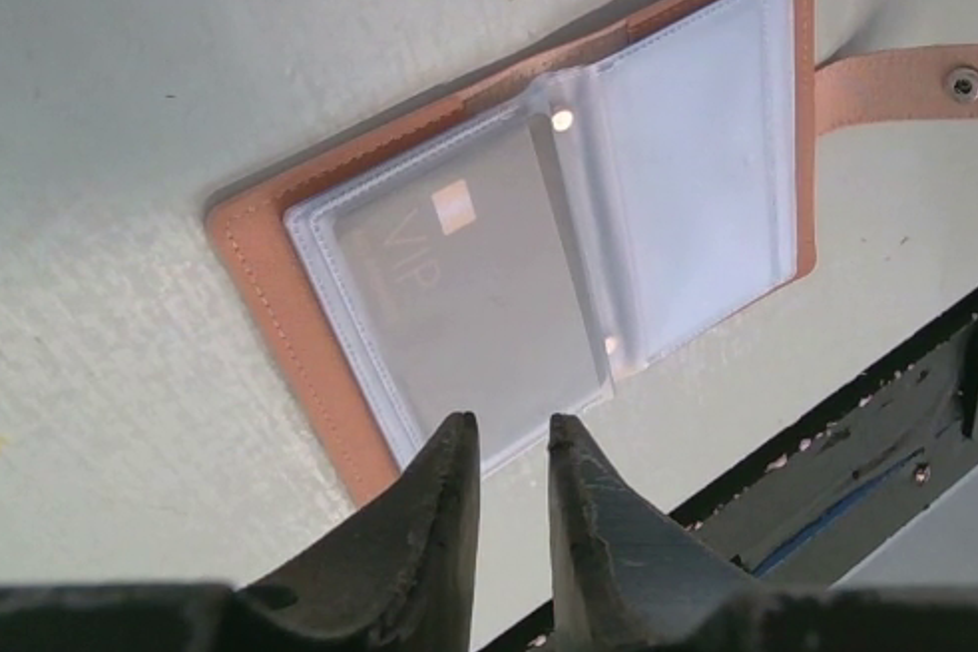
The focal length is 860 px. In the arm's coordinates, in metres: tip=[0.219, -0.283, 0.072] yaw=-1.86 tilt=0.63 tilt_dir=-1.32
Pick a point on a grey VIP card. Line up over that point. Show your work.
Grey VIP card: at (469, 274)
Going straight down, the gripper lands at: (377, 293)
Gap right in the image ~ 0.022 m
Gap up in the image ~ -0.002 m
Image right, in the arm's axes = (cos(yaw), sin(yaw)) = (cos(-1.86), sin(-1.86)) = (-0.285, -0.958)
Image up, in the arm's axes = (-sin(yaw), cos(yaw)) = (0.958, -0.285)
Move = gap right * image right + gap up * image up = 0.022 * (-0.285, -0.958) + (-0.002) * (0.958, -0.285) = (-0.008, -0.021) m
Target = tip + move = (0.219, -0.283) + (-0.008, -0.021) = (0.211, -0.304) m
Distance to move = sqrt((-0.008)**2 + (-0.021)**2) = 0.022 m
Lined up before the move (within 0.02 m)? 0.022 >= 0.02, so no
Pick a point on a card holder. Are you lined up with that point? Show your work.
Card holder: at (550, 228)
Going straight down, the gripper lands at: (377, 293)
Gap right in the image ~ 0.045 m
Gap up in the image ~ 0.004 m
Image right, in the arm's axes = (cos(yaw), sin(yaw)) = (cos(-1.86), sin(-1.86)) = (-0.285, -0.958)
Image up, in the arm's axes = (-sin(yaw), cos(yaw)) = (0.958, -0.285)
Move = gap right * image right + gap up * image up = 0.045 * (-0.285, -0.958) + 0.004 * (0.958, -0.285) = (-0.009, -0.044) m
Target = tip + move = (0.219, -0.283) + (-0.009, -0.044) = (0.210, -0.327) m
Distance to move = sqrt((-0.009)**2 + (-0.044)**2) = 0.045 m
Lined up (within 0.02 m)? 0.045 >= 0.02, so no
